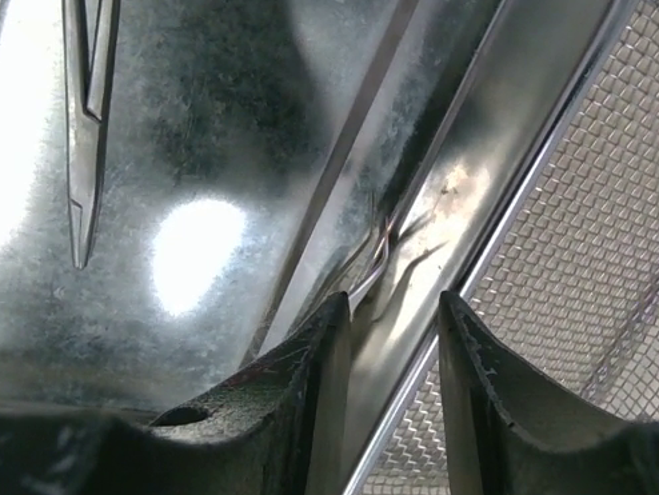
Measured along the approach axis, the fingertips are short of the scissors at (x=90, y=63) by 4 cm.
In this image, the scissors at (x=90, y=63) sits on the gripper's left.
